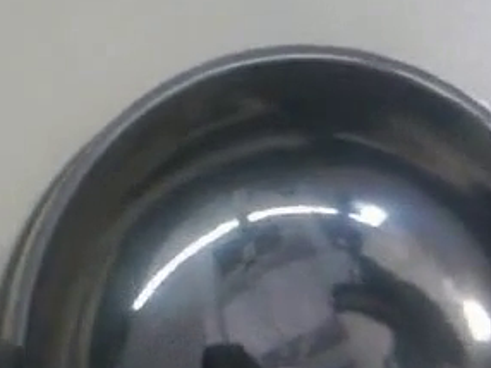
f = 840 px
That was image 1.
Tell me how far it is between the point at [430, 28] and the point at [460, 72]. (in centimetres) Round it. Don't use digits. Two centimetres.
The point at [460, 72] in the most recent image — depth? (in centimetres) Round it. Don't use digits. Thirty-two centimetres.
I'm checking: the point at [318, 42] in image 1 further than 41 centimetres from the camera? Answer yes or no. No.
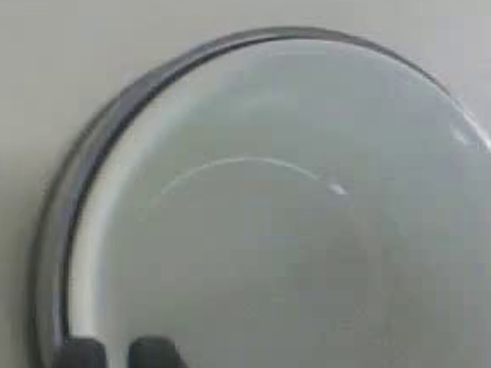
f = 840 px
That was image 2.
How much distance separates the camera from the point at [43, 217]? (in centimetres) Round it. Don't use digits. Twenty-seven centimetres.
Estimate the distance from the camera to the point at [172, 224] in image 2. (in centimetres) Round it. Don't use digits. Twenty-nine centimetres.
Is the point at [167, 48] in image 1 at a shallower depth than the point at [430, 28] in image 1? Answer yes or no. Yes.
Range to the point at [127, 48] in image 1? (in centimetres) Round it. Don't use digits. Twenty-six centimetres.
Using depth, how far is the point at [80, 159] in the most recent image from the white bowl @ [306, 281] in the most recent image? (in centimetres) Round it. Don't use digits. Twelve centimetres.
